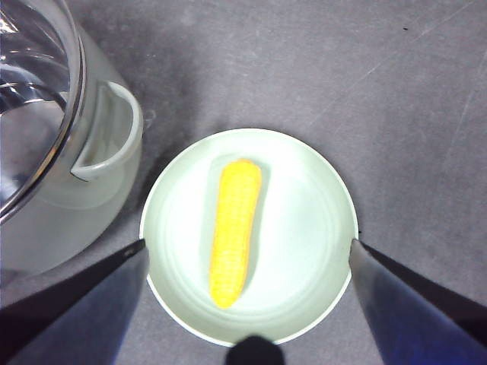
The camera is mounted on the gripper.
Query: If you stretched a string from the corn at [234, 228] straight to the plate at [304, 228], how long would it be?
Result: 0.075 meters
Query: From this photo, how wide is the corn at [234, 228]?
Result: 0.034 meters
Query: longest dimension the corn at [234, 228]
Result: 0.134 meters
